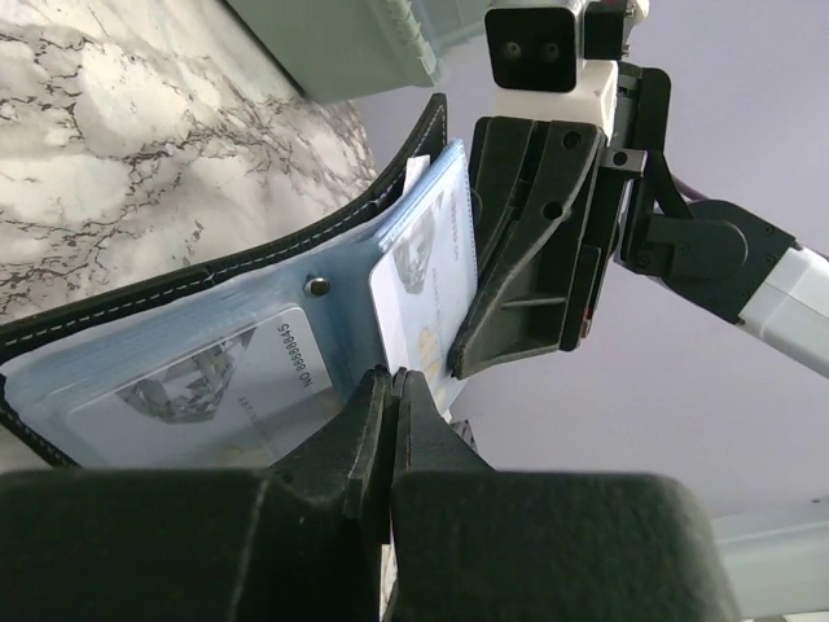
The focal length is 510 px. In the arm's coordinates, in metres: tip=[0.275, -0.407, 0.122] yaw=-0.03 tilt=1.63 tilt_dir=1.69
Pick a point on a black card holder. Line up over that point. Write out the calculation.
Black card holder: pixel (30, 333)
Where the gripper would land: (110, 456)
Gap right in the picture: about -0.069 m
Gap up in the picture: about -0.034 m (measured parallel to the ground, though from here the point appears above the landing spot)
Picture right, in the arm's axes = (cos(yaw), sin(yaw)) = (cos(-0.03), sin(-0.03)) = (1.000, -0.030)
Picture up, in the arm's axes = (-sin(yaw), cos(yaw)) = (0.030, 1.000)
Move = gap right * picture right + gap up * picture up = -0.069 * (1.000, -0.030) + (-0.034) * (0.030, 1.000) = (-0.070, -0.032) m
Target = tip + move = (0.275, -0.407) + (-0.070, -0.032) = (0.205, -0.439) m
Distance to move = sqrt((-0.070)^2 + (-0.032)^2) = 0.077 m
Lined up to begin with (within 0.02 m)? 0.077 >= 0.02, so no
